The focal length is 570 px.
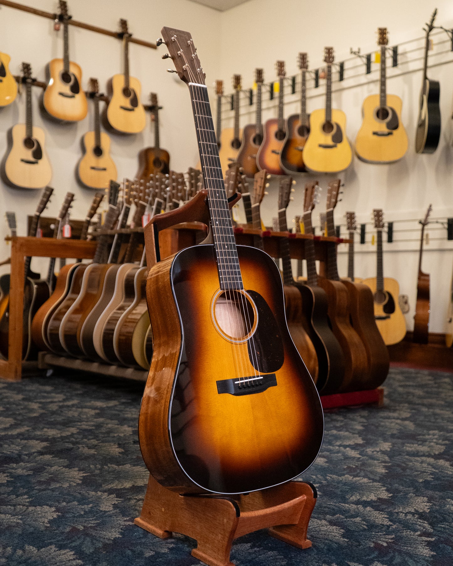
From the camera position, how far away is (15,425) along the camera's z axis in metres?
2.36

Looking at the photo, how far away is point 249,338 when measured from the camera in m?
1.37

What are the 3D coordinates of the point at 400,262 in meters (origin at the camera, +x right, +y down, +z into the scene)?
(1.45, -0.17, 4.77)

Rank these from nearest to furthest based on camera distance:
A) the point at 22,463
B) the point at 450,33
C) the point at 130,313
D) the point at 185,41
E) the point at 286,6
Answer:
1. the point at 185,41
2. the point at 22,463
3. the point at 130,313
4. the point at 450,33
5. the point at 286,6

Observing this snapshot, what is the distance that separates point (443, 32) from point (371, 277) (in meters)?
2.02

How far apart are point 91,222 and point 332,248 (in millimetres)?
2204

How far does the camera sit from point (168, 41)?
60.6 inches

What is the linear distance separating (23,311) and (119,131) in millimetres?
2558

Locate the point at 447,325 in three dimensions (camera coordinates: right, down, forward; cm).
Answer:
(166, 32, 431)

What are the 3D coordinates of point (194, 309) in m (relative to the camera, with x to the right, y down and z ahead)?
(-0.07, 0.06, 1.33)

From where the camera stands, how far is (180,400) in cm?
124

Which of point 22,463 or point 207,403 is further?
point 22,463

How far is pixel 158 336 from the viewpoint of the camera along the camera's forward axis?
1397 mm

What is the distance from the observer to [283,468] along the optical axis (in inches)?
51.7

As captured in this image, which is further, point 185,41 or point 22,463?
point 22,463

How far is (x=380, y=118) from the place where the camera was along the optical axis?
15.3 feet

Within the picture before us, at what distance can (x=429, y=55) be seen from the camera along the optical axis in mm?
4629

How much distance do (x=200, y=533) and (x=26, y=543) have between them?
15.6 inches

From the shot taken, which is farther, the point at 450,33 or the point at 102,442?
the point at 450,33

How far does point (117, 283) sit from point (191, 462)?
2108 mm

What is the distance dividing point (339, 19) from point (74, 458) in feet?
16.1

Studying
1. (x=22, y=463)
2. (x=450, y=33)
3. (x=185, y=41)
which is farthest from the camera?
(x=450, y=33)

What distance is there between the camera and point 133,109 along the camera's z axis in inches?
223
